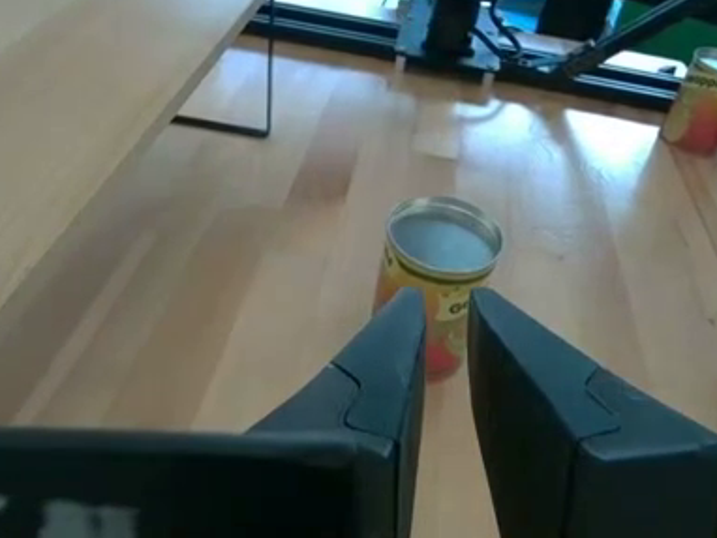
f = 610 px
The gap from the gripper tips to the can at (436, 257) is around 8.9 inches.
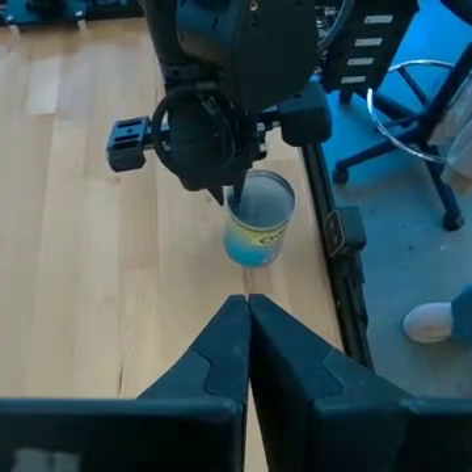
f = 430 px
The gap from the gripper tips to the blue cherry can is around 12.2 inches.
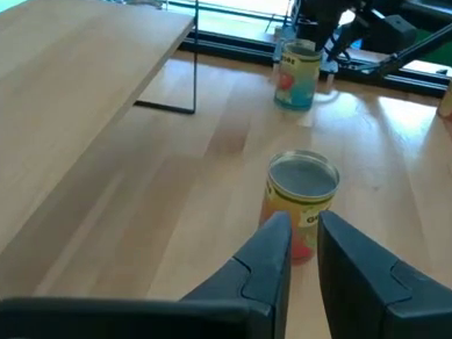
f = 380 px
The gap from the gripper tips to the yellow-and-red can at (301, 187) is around 8.8 inches.
